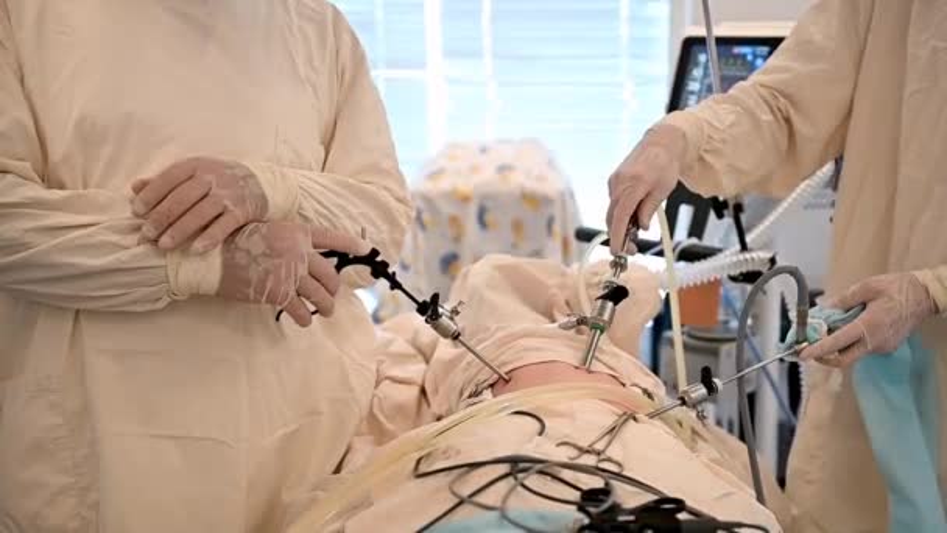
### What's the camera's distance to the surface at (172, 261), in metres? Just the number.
1.679

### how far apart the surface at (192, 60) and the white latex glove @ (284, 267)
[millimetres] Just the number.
282

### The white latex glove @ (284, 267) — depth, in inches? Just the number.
67.8

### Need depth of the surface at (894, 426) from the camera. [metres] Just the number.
1.852

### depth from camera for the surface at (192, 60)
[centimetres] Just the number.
178.6

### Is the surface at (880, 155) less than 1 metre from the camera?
no

